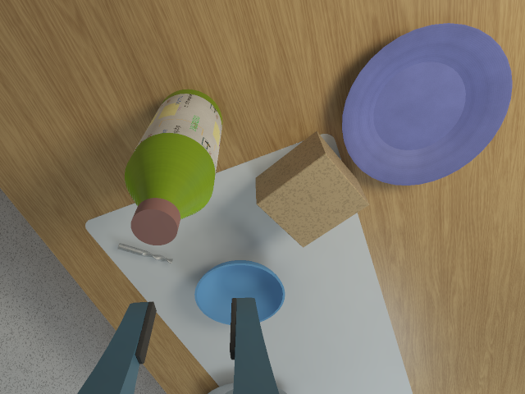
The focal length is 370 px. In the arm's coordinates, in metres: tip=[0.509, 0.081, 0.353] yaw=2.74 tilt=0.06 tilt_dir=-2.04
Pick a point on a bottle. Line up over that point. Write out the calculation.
Bottle: at (174, 165)
Going straight down, the gripper lands at: (226, 88)
Error right in the image ≈ -0.032 m
Error up in the image ≈ -0.010 m
Image right, in the arm's axes = (cos(yaw), sin(yaw)) = (cos(2.74), sin(2.74)) = (-0.920, 0.391)
Image up, in the arm's axes = (-sin(yaw), cos(yaw)) = (-0.391, -0.920)
Move = error right * image right + error up * image up = -0.032 * (-0.920, 0.391) + (-0.010) * (-0.391, -0.920) = (0.033, -0.003) m
New position = tip + move = (0.509, 0.081) + (0.033, -0.003) = (0.542, 0.078) m
Distance to move = sqrt(0.033^2 + (-0.003)^2) = 0.033 m
Lined up to begin with (within 0.02 m)? 0.033 >= 0.02, so no
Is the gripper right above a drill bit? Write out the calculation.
Drill bit: at (142, 253)
Going straight down, the gripper lands at: (226, 88)
Error right in the image ≈ -0.128 m
Error up in the image ≈ -0.211 m
Image right, in the arm's axes = (cos(yaw), sin(yaw)) = (cos(2.74), sin(2.74)) = (-0.920, 0.391)
Image up, in the arm's axes = (-sin(yaw), cos(yaw)) = (-0.391, -0.920)
Move = error right * image right + error up * image up = -0.128 * (-0.920, 0.391) + (-0.211) * (-0.391, -0.920) = (0.200, 0.144) m
New position = tip + move = (0.509, 0.081) + (0.200, 0.144) = (0.709, 0.225) m
Distance to move = sqrt(0.200^2 + 0.144^2) = 0.246 m
Lined up (within 0.02 m)? 0.246 >= 0.02, so no
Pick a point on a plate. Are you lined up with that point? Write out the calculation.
Plate: at (426, 104)
Going straight down, the gripper lands at: (226, 88)
Error right in the image ≈ 0.212 m
Error up in the image ≈ -0.024 m
Image right, in the arm's axes = (cos(yaw), sin(yaw)) = (cos(2.74), sin(2.74)) = (-0.920, 0.391)
Image up, in the arm's axes = (-sin(yaw), cos(yaw)) = (-0.391, -0.920)
Move = error right * image right + error up * image up = 0.212 * (-0.920, 0.391) + (-0.024) * (-0.391, -0.920) = (-0.186, 0.105) m
New position = tip + move = (0.509, 0.081) + (-0.186, 0.105) = (0.323, 0.186) m
Distance to move = sqrt((-0.186)^2 + 0.105^2) = 0.214 m
Lined up (within 0.02 m)? 0.214 >= 0.02, so no
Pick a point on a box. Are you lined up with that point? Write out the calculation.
Box: at (309, 191)
Going straight down, the gripper lands at: (226, 88)
Error right in the image ≈ 0.082 m
Error up in the image ≈ -0.093 m
Image right, in the arm's axes = (cos(yaw), sin(yaw)) = (cos(2.74), sin(2.74)) = (-0.920, 0.391)
Image up, in the arm's axes = (-sin(yaw), cos(yaw)) = (-0.391, -0.920)
Move = error right * image right + error up * image up = 0.082 * (-0.920, 0.391) + (-0.093) * (-0.391, -0.920) = (-0.039, 0.118) m
New position = tip + move = (0.509, 0.081) + (-0.039, 0.118) = (0.470, 0.199) m
Distance to move = sqrt((-0.039)^2 + 0.118^2) = 0.124 m
Lined up (within 0.02 m)? 0.124 >= 0.02, so no
